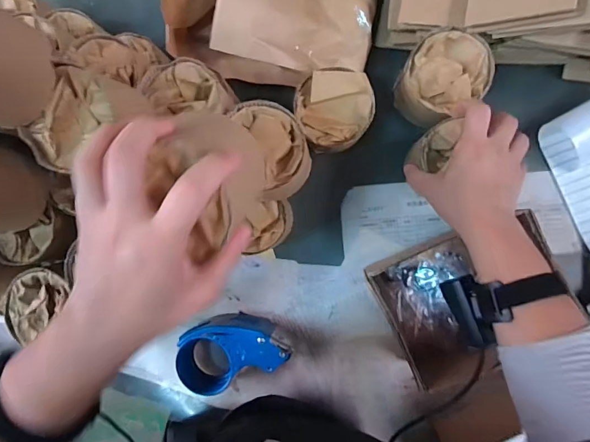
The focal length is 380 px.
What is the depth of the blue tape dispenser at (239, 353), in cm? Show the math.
Edges: (175, 367), (276, 325)
Real span ≈ 15.1 cm
Span in the image = √((276 - 175)² + (367 - 325)²) = 109 px
Depth = focal length × real span / span in the image = 380 × 15.1 / 109 = 52.6 cm
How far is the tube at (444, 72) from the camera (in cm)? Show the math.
Edges: (397, 78), (493, 78)
Real span ≈ 11.5 cm
Span in the image = 493 - 397 = 96 px
Depth = focal length × real span / span in the image = 380 × 11.5 / 96 = 45.5 cm
